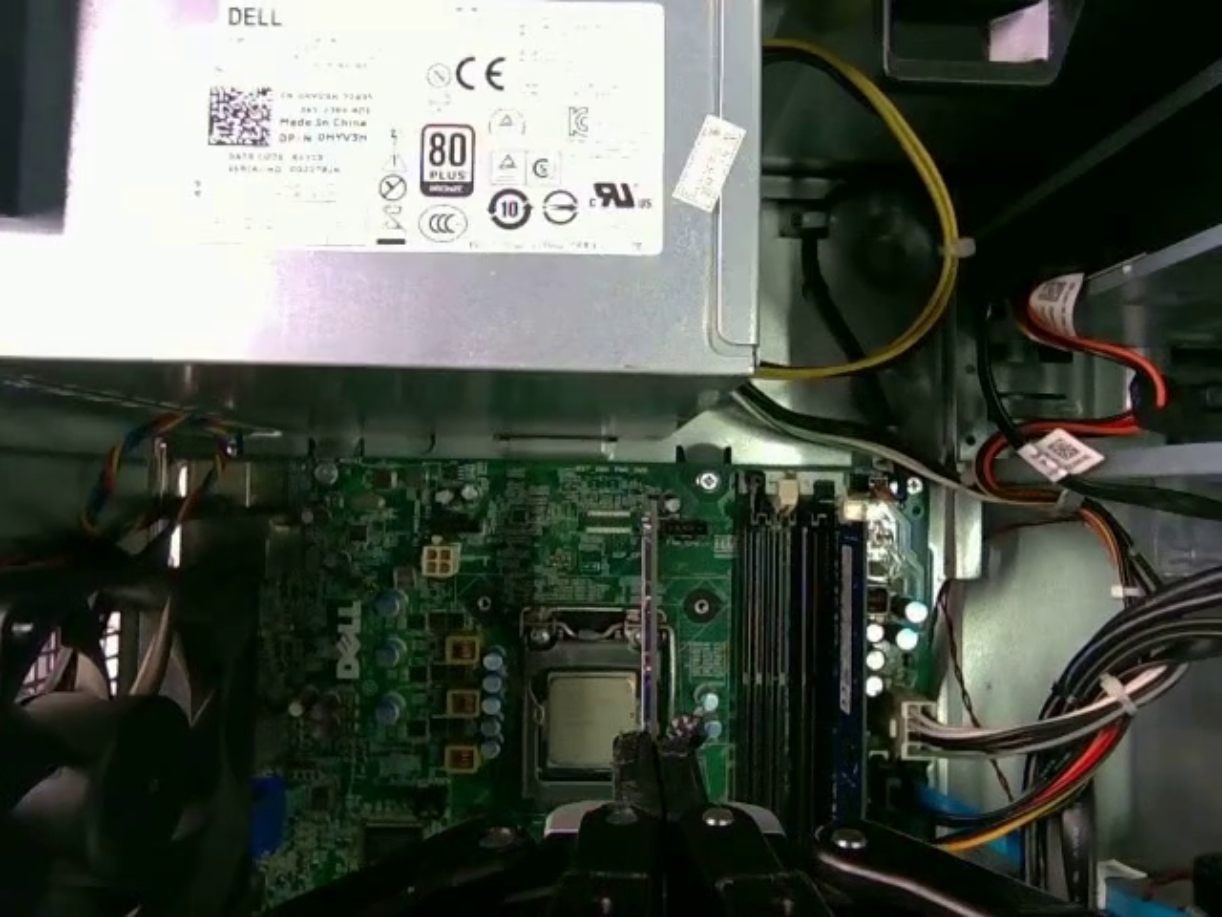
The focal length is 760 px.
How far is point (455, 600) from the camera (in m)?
0.26
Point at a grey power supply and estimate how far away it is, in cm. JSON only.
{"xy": [365, 172], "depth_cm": 12.3}
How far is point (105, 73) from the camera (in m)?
0.12
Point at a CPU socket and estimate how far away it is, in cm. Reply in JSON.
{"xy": [583, 717], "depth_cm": 25.6}
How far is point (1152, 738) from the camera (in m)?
0.28
